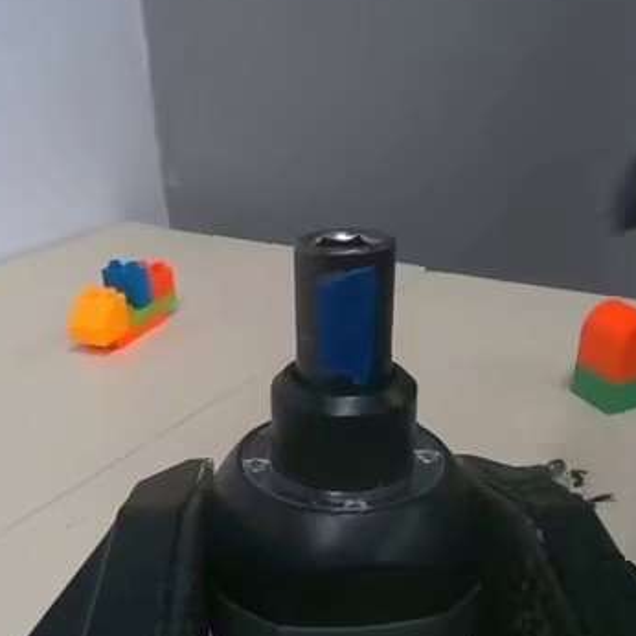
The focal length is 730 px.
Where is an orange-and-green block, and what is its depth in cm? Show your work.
Position in the image: (111, 313)
Edge pixels: (122, 261), (122, 346)
Size in the image = 346 − 261 = 85 px
True size ≈ 6.3 cm
Distance from the camera = focal length × true size / size in the image = 730 × 6.3 / 85 = 54.1 cm
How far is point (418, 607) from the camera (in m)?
0.077
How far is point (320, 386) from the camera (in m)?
0.078
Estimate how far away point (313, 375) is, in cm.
7.9
